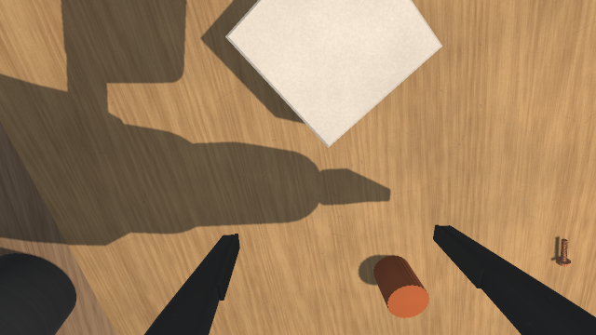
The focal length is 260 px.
need to line up on the block, how much each way
Answer in m.
Answer:
0.01 m left, then 0.08 m up.
The bolt: still ahead of the fingertips after they advance 0.07 m in the direction they face? Return a boolean.
Answer:
False
How far does the bolt sit to either side of the jaws (m)?
Answer:
0.16 m right.
gripper to the cap: go left or go right?
Answer:
Right.
offset fingertips→the surface at 233,152, gripper frame, all three axes
Answer in m.
Answer:
0.05 m left, then 0.03 m up, then 0.04 m forward.
From the tips of the fingers, how far is it to the surface at 313,233 (m)?
Answer:
~0.04 m.
